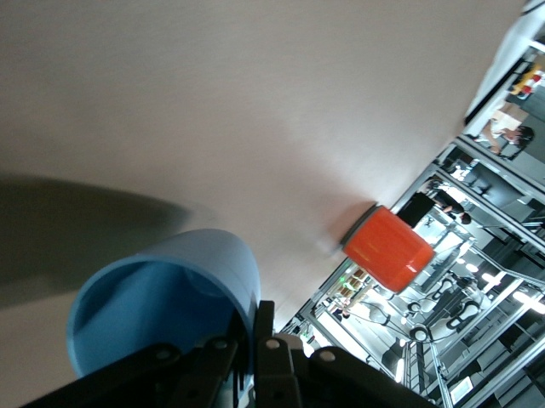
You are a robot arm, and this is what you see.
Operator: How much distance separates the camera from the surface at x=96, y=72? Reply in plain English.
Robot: The camera is separated from the surface at x=96, y=72 by 5 inches.
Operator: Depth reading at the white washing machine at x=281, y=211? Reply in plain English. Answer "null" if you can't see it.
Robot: null
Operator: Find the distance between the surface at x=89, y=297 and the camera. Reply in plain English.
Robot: From the viewpoint of this photo, the surface at x=89, y=297 is 5 inches away.
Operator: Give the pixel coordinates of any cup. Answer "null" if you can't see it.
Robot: x=163, y=306
